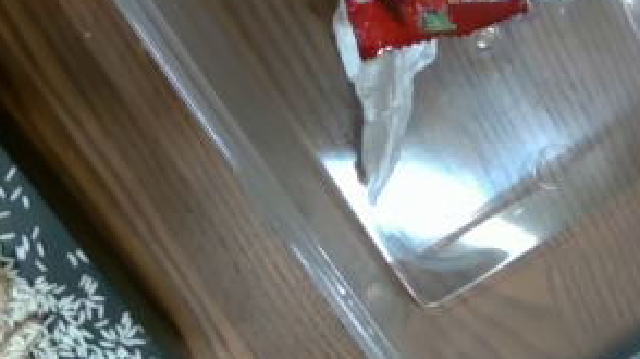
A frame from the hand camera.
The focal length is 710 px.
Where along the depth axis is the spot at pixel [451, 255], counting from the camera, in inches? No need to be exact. The spot at pixel [451, 255] sits about 12 inches away.
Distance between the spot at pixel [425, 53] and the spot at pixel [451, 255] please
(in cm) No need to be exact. approx 9 centimetres
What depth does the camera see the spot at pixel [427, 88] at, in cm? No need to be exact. It's roughly 28 centimetres from the lens.
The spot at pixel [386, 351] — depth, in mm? Maybe 201 millimetres.
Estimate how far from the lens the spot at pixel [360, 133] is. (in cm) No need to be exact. It's roughly 28 centimetres from the lens.
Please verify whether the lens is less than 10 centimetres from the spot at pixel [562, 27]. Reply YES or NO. NO
